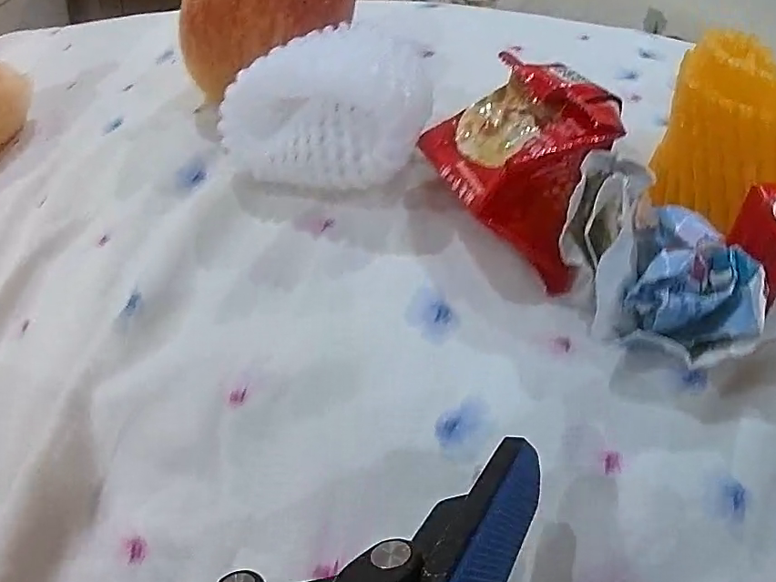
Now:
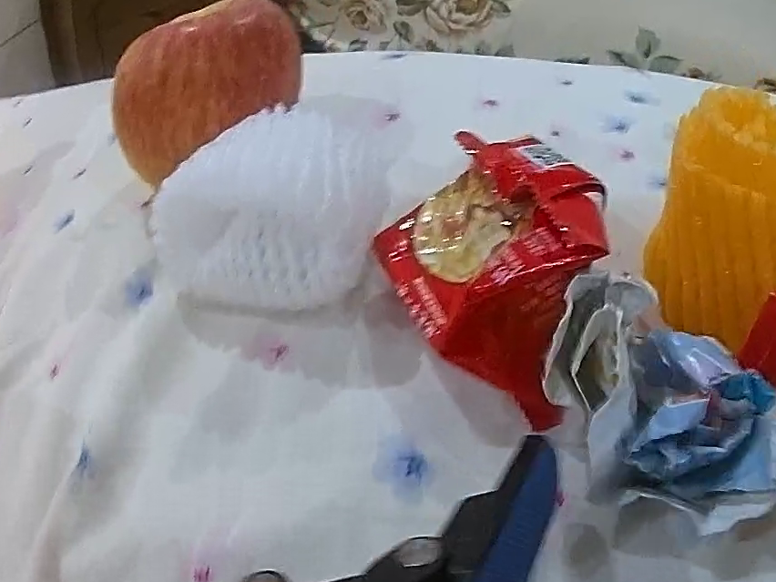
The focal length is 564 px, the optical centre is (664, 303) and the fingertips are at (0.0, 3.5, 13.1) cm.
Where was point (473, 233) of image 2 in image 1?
[507, 131]
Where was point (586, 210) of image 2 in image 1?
[606, 111]
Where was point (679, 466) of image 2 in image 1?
[671, 310]
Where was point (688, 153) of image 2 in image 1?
[690, 74]
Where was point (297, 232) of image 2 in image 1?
[358, 120]
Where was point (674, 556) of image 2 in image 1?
[664, 403]
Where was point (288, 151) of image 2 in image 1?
[352, 56]
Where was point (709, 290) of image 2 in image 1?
[703, 187]
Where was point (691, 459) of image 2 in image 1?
[682, 305]
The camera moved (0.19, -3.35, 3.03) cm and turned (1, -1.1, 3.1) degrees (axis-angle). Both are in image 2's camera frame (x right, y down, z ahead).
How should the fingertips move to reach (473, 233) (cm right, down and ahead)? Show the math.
In image 1: (507, 131)
Lens distortion: too large to triangulate
Estimated depth ≈ 15.4 cm
Right of the camera ≈ -5.5 cm
Down from the camera ≈ -2.0 cm
Offset = (right, down, depth) − fingertips = (-5.5, -2.0, 15.4) − (0.0, 3.5, 13.1) = (-5.5, -5.5, 2.3) cm
Between the fingers? no
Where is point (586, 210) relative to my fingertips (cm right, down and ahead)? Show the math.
In image 1: (606, 111)
Lens distortion: too large to triangulate
Estimated depth ≈ 14.9 cm
Right of the camera = (x − centre x) × depth / focal length = (586 − 664) × 14.9 / 564 = -2.1 cm
Down from the camera = (y − centre y) × depth / focal length = (210 − 303) × 14.9 / 564 = -2.5 cm
Offset = (right, down, depth) − fingertips = (-2.1, -2.5, 14.9) − (0.0, 3.5, 13.1) = (-2.1, -6.0, 1.8) cm
Between the fingers? no
